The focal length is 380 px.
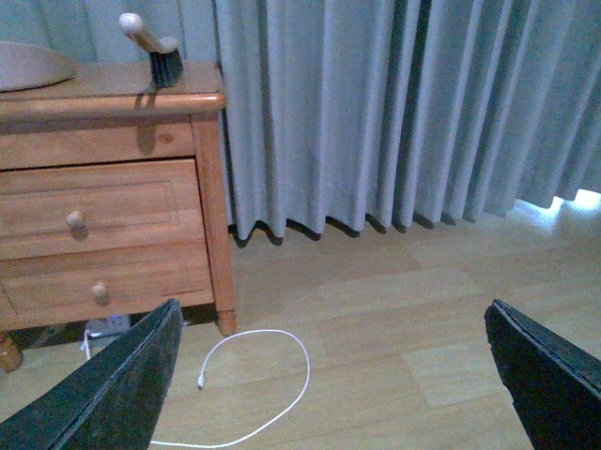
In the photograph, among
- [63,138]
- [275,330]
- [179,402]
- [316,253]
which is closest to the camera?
[63,138]

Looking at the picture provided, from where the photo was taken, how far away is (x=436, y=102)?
3.085ft

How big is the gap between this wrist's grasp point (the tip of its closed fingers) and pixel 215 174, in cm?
51.9

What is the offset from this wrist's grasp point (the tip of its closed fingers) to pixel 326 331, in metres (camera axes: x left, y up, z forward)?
(-0.053, -0.215, 0.770)

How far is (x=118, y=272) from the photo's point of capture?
62.9 centimetres

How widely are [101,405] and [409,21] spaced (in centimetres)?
95.0

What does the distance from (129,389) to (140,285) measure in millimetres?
628

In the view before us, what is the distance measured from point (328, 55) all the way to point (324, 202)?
0.351 metres

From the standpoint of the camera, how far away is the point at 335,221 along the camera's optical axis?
1.217 meters

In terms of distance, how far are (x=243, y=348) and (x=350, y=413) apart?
0.263 m

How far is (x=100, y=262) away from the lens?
615 millimetres

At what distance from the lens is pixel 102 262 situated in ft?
2.020

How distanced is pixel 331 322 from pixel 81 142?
639 millimetres

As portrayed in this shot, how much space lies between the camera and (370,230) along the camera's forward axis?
1.232 m

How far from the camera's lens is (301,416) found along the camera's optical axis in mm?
676

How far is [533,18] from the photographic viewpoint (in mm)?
887

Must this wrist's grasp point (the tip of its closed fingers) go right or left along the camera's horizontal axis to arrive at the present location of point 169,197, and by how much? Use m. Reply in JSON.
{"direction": "left", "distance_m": 0.215}

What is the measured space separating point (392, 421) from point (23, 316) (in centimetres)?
67.1

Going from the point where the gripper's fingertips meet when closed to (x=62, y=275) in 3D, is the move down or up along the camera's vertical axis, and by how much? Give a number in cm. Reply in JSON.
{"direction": "down", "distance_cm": 5.3}

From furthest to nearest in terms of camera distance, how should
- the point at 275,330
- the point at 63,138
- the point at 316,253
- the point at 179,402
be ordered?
the point at 316,253 > the point at 275,330 > the point at 179,402 > the point at 63,138

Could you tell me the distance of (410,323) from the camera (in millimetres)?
897

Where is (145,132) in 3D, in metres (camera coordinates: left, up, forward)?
(0.223, 0.140, 0.536)

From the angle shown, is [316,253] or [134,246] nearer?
[134,246]

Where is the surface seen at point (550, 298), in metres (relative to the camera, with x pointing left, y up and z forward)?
(-0.663, -0.183, 0.980)

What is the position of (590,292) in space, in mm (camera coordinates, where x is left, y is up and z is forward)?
(-784, -172, 1001)

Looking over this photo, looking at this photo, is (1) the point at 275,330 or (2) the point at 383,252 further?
(2) the point at 383,252

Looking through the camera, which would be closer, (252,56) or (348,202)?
(252,56)
